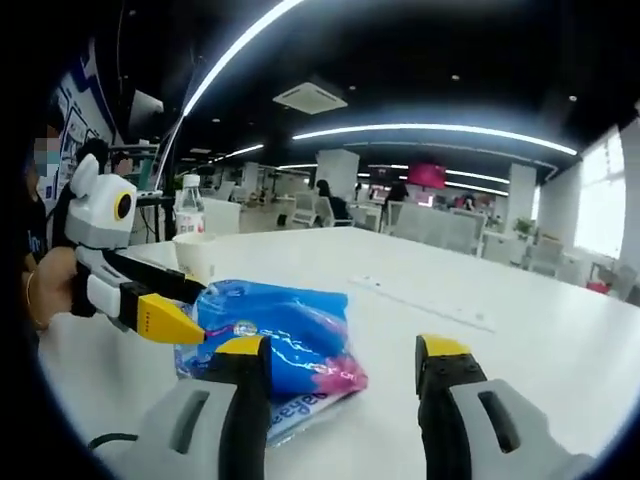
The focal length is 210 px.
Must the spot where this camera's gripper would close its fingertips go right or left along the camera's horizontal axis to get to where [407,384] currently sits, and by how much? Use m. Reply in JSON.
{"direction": "right", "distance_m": 0.055}

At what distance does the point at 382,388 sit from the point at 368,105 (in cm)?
372.3

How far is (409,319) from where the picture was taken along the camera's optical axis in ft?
0.94

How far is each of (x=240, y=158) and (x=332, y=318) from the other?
220.05 inches

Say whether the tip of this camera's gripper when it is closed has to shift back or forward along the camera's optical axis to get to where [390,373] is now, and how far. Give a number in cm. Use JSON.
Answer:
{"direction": "forward", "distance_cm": 5.1}

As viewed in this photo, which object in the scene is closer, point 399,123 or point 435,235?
point 435,235

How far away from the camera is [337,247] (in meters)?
0.67

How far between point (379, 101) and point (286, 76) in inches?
59.19

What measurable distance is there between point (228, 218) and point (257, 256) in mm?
1609

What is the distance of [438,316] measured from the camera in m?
0.30

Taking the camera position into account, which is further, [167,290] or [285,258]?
[285,258]

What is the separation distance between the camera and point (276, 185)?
462.1 centimetres

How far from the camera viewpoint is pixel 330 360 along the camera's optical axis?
133mm

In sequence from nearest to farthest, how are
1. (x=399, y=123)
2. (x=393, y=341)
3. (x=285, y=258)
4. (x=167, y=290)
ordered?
(x=167, y=290) < (x=393, y=341) < (x=285, y=258) < (x=399, y=123)

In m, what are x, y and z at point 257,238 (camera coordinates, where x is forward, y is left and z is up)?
(0.654, 0.265, 0.017)

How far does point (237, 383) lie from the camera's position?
0.198ft

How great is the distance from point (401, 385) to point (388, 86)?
10.915 feet

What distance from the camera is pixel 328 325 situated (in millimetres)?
145

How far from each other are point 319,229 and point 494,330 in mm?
808

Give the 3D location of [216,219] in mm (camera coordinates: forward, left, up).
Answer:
(1759, 1161, 229)

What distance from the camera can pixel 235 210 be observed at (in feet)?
6.04

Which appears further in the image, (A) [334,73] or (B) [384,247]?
(A) [334,73]

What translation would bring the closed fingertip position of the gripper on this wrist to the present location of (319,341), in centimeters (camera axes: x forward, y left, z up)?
(1.2, 2.5, -1.5)

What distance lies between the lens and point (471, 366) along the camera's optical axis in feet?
0.22

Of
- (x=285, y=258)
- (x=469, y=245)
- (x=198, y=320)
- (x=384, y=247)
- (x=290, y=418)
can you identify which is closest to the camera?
(x=290, y=418)

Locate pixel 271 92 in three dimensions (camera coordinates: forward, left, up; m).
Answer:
(2.672, 1.097, 2.464)

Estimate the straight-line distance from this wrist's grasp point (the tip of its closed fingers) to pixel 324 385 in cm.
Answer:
4.8
